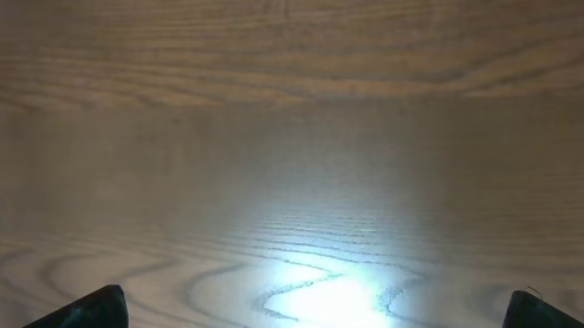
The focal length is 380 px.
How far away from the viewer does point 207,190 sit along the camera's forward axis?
0.44 metres

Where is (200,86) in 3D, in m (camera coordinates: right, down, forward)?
(-0.099, -0.084, 0.430)

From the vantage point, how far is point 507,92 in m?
0.34

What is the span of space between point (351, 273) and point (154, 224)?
24.0cm

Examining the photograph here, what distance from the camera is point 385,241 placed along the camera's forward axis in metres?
0.38

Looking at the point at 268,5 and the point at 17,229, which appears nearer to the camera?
the point at 268,5

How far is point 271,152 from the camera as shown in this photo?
16.23 inches

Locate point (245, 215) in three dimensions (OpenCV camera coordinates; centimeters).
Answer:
(-5.1, 5.7, 42.8)

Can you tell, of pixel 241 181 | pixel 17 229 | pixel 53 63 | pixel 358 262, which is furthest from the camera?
pixel 17 229

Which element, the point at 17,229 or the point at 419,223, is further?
the point at 17,229

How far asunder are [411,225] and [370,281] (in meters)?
0.07

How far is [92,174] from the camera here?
0.48 m

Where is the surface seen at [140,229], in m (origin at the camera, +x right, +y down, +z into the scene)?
(-0.183, 0.080, 0.471)

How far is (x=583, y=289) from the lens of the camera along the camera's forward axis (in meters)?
0.33

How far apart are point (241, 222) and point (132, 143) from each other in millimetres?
162

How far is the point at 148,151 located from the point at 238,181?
11.7 cm

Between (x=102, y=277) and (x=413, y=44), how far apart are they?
1.509ft

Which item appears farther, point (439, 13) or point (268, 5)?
point (268, 5)

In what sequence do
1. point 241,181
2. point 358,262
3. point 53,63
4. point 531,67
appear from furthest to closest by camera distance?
point 53,63, point 241,181, point 358,262, point 531,67

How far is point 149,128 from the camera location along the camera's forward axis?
45.4 centimetres

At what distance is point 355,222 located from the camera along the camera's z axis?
0.39 metres

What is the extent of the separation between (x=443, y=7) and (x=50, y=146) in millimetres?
484

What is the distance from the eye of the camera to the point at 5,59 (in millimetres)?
508
